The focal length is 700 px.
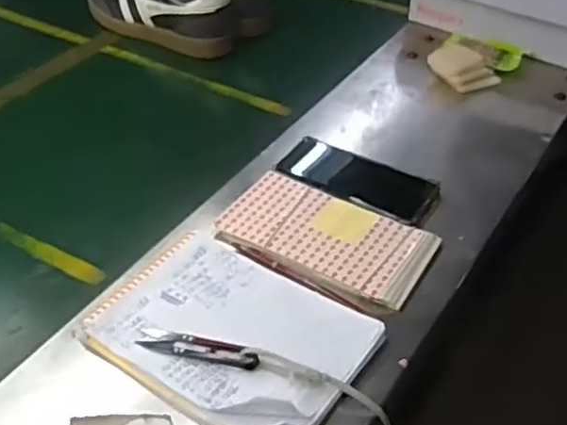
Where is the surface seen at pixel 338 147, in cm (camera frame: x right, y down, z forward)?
(6.1, -7.2, 77.2)

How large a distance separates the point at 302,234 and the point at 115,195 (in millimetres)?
426

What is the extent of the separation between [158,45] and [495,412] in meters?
0.840

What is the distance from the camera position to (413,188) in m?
0.732

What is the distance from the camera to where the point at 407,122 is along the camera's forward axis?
824 mm

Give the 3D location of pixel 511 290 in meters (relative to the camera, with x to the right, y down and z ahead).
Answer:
(0.446, 0.153, 1.349)

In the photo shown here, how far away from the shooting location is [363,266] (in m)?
0.632

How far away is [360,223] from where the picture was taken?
674 millimetres

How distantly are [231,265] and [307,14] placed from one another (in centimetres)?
60.6

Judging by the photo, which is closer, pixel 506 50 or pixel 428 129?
pixel 428 129

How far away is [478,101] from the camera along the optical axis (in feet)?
2.840

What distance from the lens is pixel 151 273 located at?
0.625m

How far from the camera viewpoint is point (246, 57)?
103.2 cm

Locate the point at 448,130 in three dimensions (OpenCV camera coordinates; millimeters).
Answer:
(193, -96, 814)

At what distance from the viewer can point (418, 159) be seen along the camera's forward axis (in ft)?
2.507

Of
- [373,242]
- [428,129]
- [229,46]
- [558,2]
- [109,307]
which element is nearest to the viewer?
[109,307]

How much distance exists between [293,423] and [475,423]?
2.658ft

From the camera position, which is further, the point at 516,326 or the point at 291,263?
the point at 516,326

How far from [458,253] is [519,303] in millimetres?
776

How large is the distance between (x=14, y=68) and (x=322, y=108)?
0.782m

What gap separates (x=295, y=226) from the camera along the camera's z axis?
2.208 ft

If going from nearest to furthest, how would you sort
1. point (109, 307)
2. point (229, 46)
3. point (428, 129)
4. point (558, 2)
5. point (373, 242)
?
1. point (109, 307)
2. point (373, 242)
3. point (428, 129)
4. point (558, 2)
5. point (229, 46)

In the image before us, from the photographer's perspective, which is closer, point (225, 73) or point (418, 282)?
point (418, 282)
